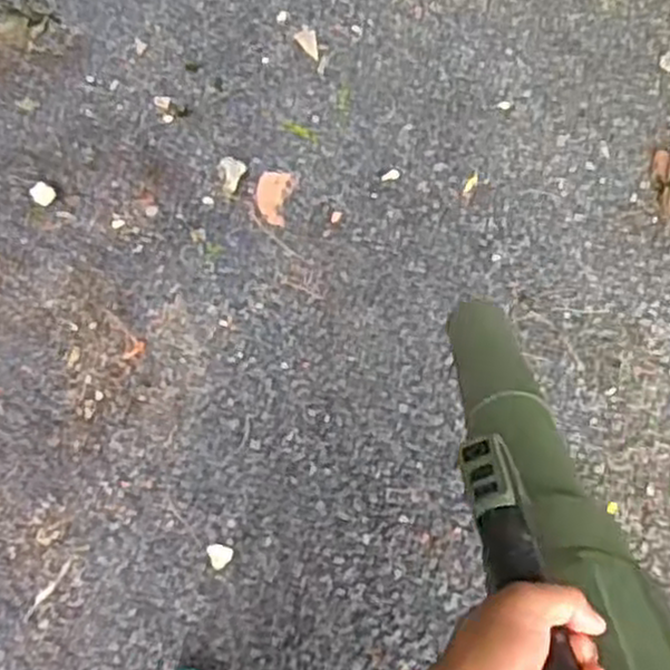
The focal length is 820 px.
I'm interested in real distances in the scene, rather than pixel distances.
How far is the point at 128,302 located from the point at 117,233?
0.571 ft

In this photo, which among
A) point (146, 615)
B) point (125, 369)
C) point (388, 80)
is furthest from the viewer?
point (388, 80)

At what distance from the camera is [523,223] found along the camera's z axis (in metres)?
1.690

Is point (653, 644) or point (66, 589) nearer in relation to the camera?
point (653, 644)

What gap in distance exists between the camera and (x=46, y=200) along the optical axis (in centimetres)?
172.8

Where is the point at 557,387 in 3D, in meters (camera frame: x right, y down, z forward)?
(0.408, 0.092, 1.540)

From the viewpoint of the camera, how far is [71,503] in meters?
1.480

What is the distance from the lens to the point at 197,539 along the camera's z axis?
1452mm

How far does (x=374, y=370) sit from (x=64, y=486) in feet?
1.974

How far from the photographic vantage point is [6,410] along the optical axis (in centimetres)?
155.1

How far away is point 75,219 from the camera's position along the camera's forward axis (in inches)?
67.82

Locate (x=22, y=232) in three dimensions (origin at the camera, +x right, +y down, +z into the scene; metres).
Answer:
(-0.667, -0.219, 1.712)

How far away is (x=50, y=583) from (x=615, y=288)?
1.165 meters

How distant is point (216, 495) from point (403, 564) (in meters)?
0.343

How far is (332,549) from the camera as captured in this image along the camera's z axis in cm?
143.0

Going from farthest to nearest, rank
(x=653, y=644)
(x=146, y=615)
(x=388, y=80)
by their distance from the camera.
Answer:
(x=388, y=80) → (x=146, y=615) → (x=653, y=644)

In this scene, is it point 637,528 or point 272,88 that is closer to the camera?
point 637,528

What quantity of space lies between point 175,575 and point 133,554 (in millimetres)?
84

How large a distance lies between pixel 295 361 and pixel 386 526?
348mm

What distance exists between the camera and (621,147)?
5.769 ft

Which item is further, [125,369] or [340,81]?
[340,81]

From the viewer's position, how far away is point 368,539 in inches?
56.65

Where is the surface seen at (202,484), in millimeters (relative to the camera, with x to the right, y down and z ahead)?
(-238, 263, 1491)
